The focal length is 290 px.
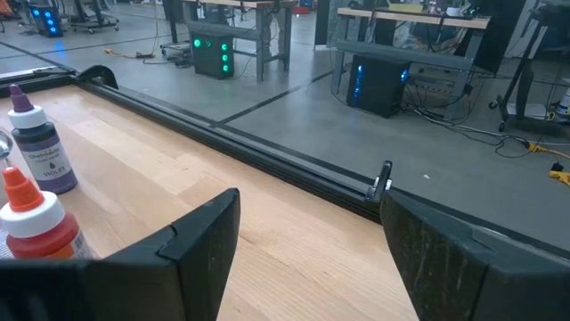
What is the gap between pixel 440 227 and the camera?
7.4cm

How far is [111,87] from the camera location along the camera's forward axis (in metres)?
0.582

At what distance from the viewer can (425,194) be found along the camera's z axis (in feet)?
5.703

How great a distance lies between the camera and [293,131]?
2307mm

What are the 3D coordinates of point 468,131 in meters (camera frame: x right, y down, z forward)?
(1.621, -0.239, 2.503)

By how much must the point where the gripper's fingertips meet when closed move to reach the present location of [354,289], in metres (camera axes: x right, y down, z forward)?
(0.046, 0.086, 0.120)

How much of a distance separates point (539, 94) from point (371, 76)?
1961 millimetres

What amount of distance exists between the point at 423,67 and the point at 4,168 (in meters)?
2.918

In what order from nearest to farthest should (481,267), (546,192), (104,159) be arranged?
(481,267)
(104,159)
(546,192)

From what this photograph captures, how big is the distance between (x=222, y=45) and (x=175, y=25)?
5.781 ft

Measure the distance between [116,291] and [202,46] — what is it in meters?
3.624

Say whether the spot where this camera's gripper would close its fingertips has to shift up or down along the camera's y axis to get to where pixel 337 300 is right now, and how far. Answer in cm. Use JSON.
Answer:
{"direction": "down", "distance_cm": 9.1}

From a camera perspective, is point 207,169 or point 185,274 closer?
point 185,274

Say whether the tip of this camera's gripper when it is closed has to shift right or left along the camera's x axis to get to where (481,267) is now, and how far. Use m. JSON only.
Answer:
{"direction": "right", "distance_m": 0.031}

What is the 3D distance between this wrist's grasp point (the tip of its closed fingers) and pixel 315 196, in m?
0.222

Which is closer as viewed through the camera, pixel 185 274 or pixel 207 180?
pixel 185 274

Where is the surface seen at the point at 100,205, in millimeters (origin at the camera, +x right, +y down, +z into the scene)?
(-196, 50, 304)

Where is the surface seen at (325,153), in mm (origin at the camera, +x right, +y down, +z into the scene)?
(296, -35, 2044)

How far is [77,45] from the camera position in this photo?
14.953 feet

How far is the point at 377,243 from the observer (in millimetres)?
269

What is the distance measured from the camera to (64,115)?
0.494m

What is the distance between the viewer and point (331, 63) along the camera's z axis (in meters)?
4.026

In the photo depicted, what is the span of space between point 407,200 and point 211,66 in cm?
355.5

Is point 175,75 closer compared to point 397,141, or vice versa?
point 397,141

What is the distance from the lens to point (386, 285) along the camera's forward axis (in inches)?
9.12

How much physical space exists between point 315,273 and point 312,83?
3.238m

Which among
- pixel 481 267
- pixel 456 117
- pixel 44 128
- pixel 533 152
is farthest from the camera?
pixel 456 117
